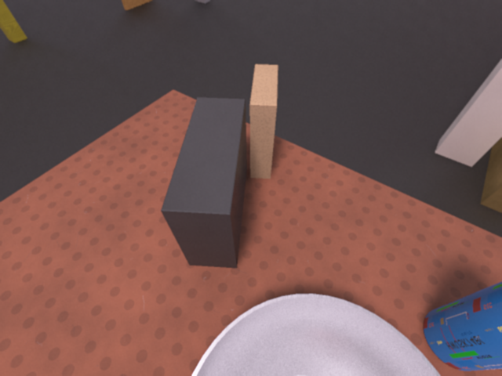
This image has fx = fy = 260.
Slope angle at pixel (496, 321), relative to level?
90 deg

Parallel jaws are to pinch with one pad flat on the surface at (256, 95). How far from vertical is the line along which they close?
0 deg

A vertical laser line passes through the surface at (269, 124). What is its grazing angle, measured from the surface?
0 deg

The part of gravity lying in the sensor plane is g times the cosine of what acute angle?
53 deg

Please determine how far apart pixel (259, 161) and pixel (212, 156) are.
0.12 m

